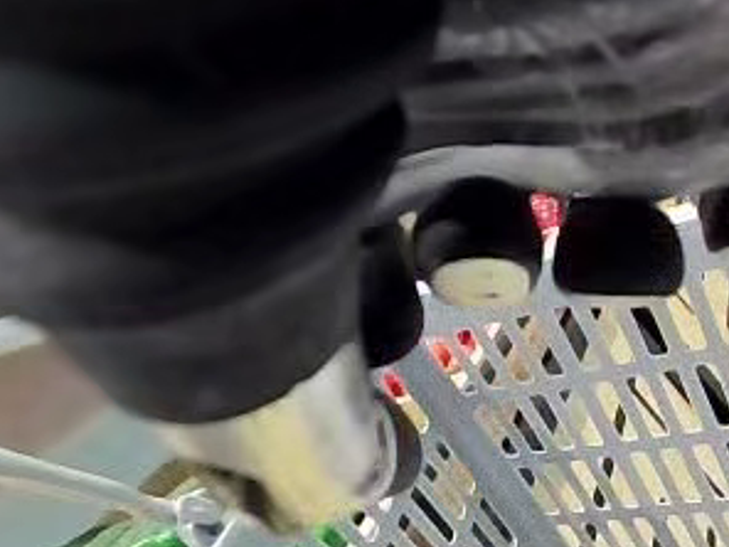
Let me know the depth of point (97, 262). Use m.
Around 0.064 m.
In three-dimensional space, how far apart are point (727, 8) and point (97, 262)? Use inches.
About 2.4 in.
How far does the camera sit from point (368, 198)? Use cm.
Close to 6.8 cm.
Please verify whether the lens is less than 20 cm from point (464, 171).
yep
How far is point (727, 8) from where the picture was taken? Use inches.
2.6 in from the camera.
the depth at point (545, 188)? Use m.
The camera is 0.098 m from point (545, 188).
